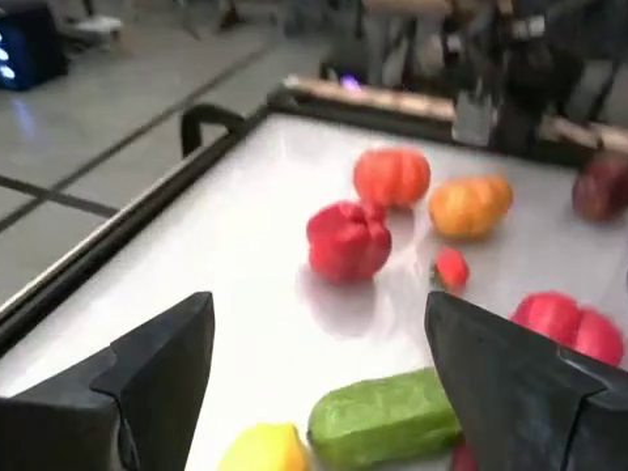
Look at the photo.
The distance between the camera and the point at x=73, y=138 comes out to 224.2 centimetres.
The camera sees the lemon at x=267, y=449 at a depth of 24.0 centimetres.
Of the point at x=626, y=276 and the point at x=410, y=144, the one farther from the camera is the point at x=410, y=144.
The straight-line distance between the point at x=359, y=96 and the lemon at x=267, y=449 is 63.6 centimetres.
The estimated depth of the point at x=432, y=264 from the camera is 42.0 centimetres.
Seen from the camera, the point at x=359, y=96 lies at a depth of 75.0 centimetres.
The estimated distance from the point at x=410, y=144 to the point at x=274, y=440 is 49.2 centimetres.
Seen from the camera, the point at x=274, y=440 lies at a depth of 24.4 centimetres.
